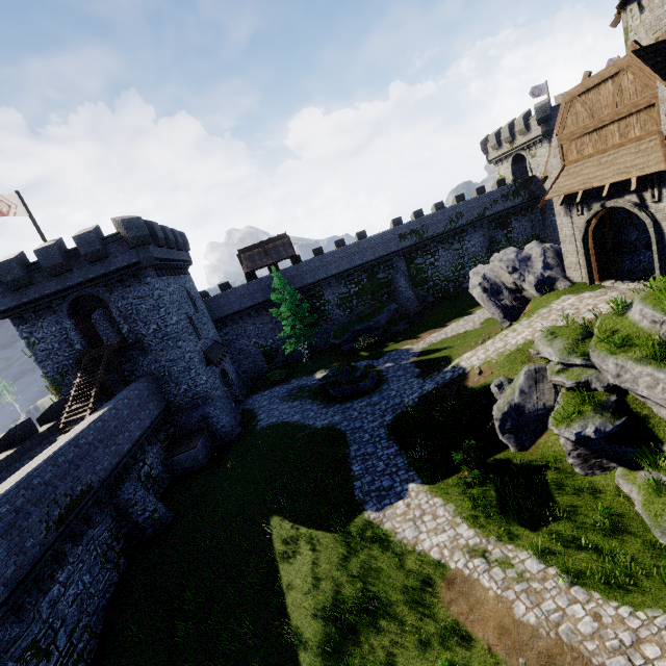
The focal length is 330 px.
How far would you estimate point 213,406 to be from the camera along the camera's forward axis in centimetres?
2525

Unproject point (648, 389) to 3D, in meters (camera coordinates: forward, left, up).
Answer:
(9.34, -8.85, -1.59)

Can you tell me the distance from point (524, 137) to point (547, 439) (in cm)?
4007

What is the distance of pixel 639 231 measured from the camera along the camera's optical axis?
58.5ft

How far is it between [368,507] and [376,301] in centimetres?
2919

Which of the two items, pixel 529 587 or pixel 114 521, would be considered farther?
pixel 114 521

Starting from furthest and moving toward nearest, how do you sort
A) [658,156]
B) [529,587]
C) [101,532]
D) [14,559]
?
[101,532] → [658,156] → [14,559] → [529,587]

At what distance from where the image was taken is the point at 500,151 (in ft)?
143

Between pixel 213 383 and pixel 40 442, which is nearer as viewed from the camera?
pixel 40 442

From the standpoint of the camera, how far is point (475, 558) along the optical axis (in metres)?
10.4

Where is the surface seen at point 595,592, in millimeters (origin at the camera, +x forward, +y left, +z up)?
(8500, -6707, -6627)

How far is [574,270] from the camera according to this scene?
18094 mm

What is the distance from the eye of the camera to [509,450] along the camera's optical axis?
14.0m

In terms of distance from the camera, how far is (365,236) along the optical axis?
1681 inches

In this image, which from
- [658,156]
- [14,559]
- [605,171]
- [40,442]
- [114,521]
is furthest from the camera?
[40,442]

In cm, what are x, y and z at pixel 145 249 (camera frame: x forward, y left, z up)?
(2269, 1280, 571)

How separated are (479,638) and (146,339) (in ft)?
79.7

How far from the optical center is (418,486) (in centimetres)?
1393

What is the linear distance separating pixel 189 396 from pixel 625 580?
24.9 metres

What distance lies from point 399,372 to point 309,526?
1359 centimetres

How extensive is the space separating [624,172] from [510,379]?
942cm

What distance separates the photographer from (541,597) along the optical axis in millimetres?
8844
